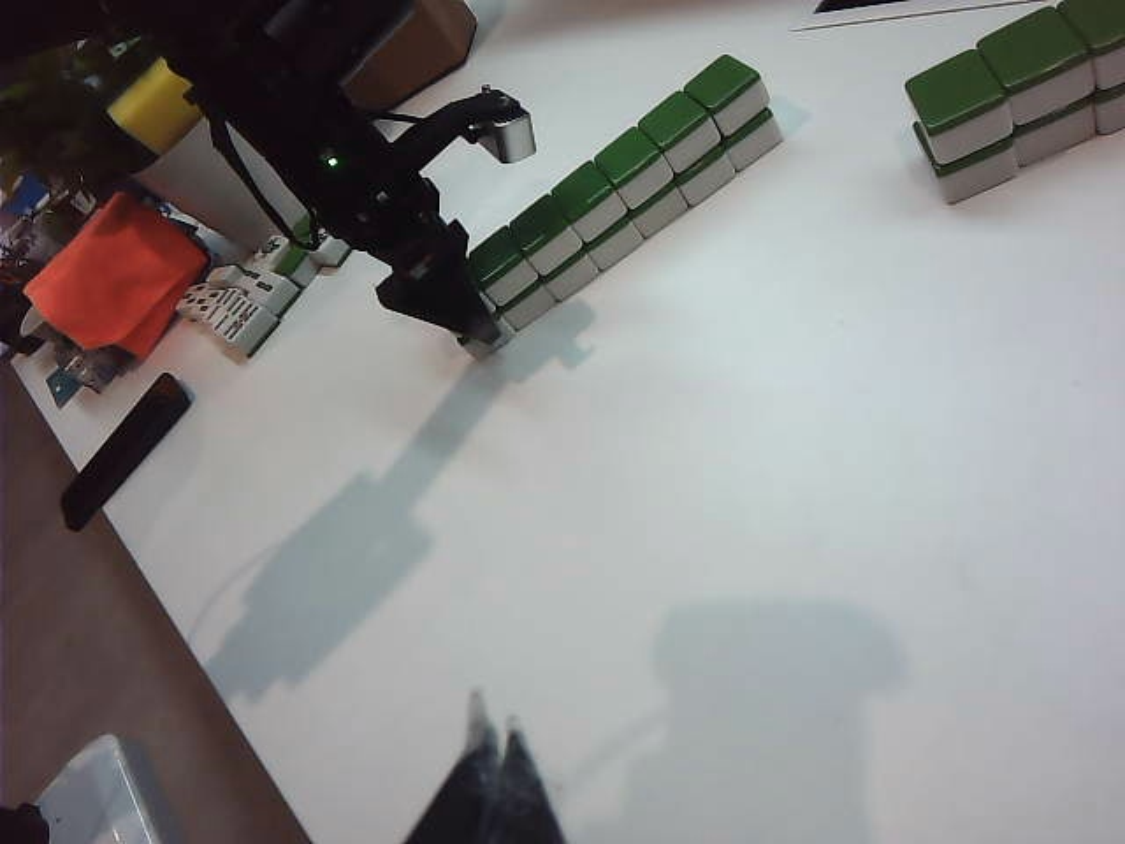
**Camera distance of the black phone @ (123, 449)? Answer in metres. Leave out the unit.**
0.738

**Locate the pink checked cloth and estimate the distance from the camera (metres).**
Not found

